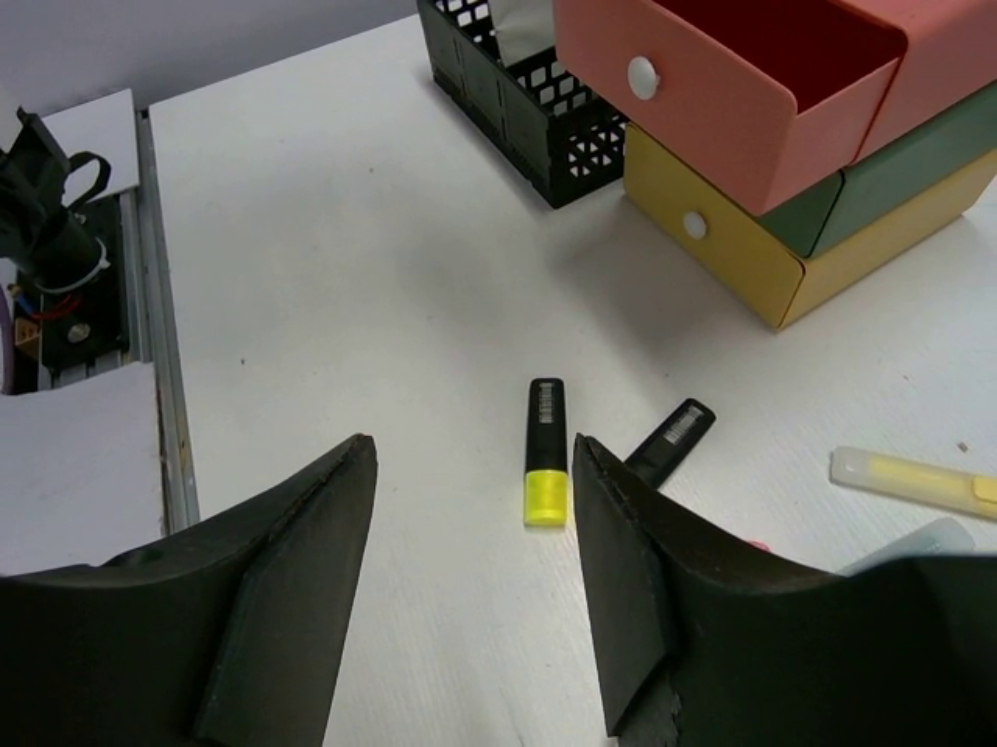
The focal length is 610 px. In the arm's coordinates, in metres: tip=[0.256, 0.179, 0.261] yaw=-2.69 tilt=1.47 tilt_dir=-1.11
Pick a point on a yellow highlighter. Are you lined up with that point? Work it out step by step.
Yellow highlighter: pixel (937, 486)
Spot straight below the gripper: (530, 642)
Gap right in the picture ~ 0.245 m
Gap up in the picture ~ 0.080 m
Picture right, in the arm's axes = (cos(yaw), sin(yaw)) = (cos(-2.69), sin(-2.69)) = (-0.900, -0.436)
Picture up, in the arm's axes = (-sin(yaw), cos(yaw)) = (0.436, -0.900)
Move = gap right * picture right + gap up * picture up = 0.245 * (-0.900, -0.436) + 0.080 * (0.436, -0.900) = (-0.186, -0.179) m
Target = tip + move = (0.256, 0.179) + (-0.186, -0.179) = (0.070, 0.000) m
Length of the move = sqrt((-0.186)**2 + (-0.179)**2) = 0.258 m
Lined up (within 0.02 m)? 0.258 >= 0.02, so no
